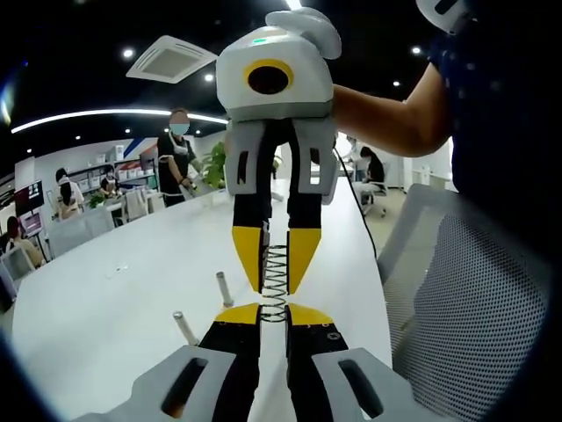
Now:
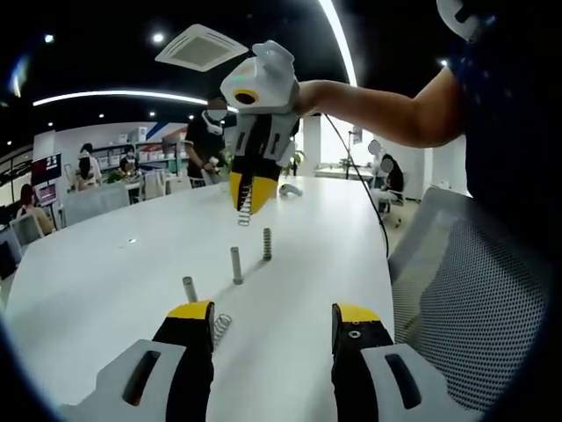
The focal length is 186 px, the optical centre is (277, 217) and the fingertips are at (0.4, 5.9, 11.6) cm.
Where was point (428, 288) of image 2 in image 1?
[420, 289]
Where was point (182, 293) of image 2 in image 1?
[176, 326]
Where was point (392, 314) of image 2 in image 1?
[386, 316]
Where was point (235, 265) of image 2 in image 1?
[223, 289]
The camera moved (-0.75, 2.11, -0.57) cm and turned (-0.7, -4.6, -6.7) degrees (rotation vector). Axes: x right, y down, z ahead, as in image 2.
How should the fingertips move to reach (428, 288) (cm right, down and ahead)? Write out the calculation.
In image 1: (420, 289)
Lens distortion: too large to triangulate
Depth ~ 18.3 cm
Right of the camera ~ 21.2 cm
Down from the camera ~ 10.0 cm
Offset = (right, down, depth) - fingertips = (21.2, 10.0, 18.3) - (0.4, 5.9, 11.6) = (20.8, 4.1, 6.7) cm
If I closed now, would that point be between the fingertips? no
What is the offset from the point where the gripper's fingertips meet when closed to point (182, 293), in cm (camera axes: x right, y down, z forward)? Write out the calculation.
In image 1: (176, 326)
Lens distortion: too large to triangulate
Depth ~ 23.1 cm
Right of the camera ~ -14.0 cm
Down from the camera ~ 11.1 cm
Offset = (right, down, depth) - fingertips = (-14.0, 11.1, 23.1) - (0.4, 5.9, 11.6) = (-14.4, 5.2, 11.5) cm
If I closed now, would that point be between the fingertips? no
